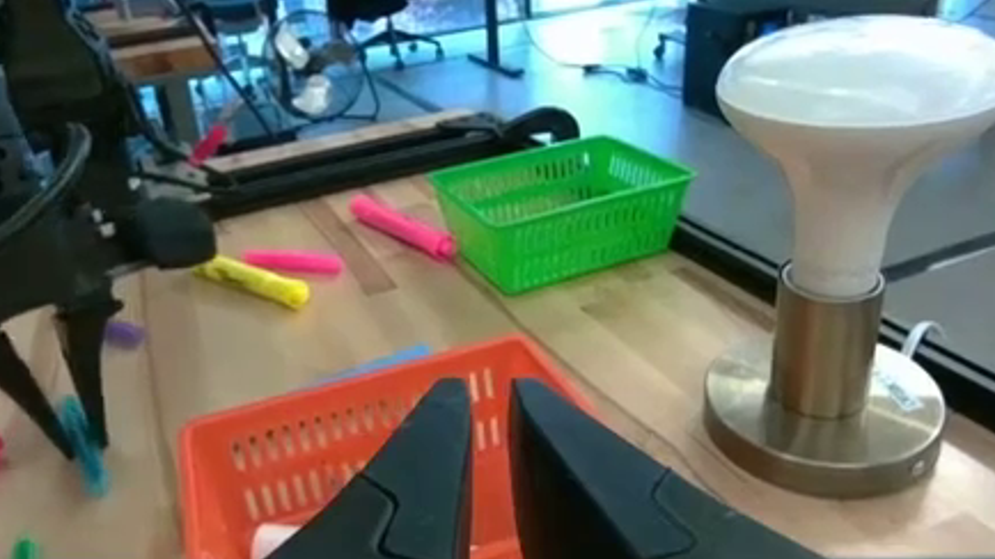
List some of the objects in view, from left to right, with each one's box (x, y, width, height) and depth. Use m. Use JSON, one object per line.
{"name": "blue marker", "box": [57, 396, 53, 101], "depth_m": 0.382}
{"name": "pink marker", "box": [241, 250, 103, 27], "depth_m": 0.535}
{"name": "pink marker", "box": [351, 195, 105, 66], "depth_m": 0.541}
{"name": "green plastic basket", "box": [429, 137, 266, 159], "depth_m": 0.452}

